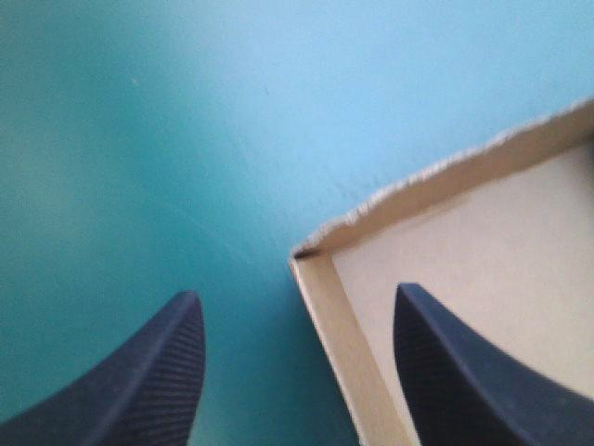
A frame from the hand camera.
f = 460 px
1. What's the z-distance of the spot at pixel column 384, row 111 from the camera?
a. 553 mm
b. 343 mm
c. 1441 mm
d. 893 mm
b. 343 mm
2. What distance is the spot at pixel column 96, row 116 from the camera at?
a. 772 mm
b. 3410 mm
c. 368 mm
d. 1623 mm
c. 368 mm
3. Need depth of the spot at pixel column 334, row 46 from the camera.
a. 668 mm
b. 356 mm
b. 356 mm
